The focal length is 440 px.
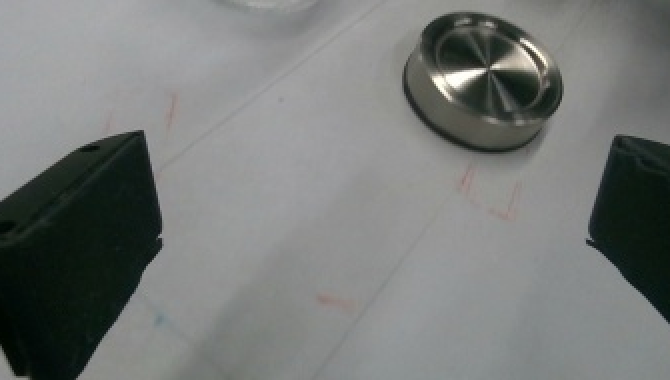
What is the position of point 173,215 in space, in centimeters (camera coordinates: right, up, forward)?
(-5.8, -0.9, 15.8)

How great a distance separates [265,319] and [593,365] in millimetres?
121

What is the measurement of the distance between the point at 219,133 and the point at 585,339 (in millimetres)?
164

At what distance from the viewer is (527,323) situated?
0.160m

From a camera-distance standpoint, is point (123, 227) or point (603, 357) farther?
point (603, 357)

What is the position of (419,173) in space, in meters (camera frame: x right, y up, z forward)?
(0.036, 0.007, 0.186)

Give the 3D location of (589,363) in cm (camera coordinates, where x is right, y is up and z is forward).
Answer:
(9.4, -6.4, 15.7)

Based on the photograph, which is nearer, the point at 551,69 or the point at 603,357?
the point at 603,357

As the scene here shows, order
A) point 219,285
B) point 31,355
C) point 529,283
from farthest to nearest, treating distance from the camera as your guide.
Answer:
point 529,283, point 219,285, point 31,355

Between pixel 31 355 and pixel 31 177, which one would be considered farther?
pixel 31 177

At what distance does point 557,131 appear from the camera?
0.213 meters

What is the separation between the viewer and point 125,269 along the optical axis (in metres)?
0.076

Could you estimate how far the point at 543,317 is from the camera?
163mm

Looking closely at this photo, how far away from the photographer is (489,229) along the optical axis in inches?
7.01

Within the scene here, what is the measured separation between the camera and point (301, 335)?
145 mm

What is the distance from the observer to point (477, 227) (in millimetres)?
177

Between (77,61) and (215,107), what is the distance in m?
0.061

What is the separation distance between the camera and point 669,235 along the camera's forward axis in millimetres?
66

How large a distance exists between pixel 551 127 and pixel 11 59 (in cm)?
24.4

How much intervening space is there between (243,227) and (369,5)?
0.145 metres

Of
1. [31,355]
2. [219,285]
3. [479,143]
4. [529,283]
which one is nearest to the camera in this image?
[31,355]

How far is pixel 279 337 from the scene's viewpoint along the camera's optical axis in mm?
143

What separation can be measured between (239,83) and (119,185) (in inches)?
5.04
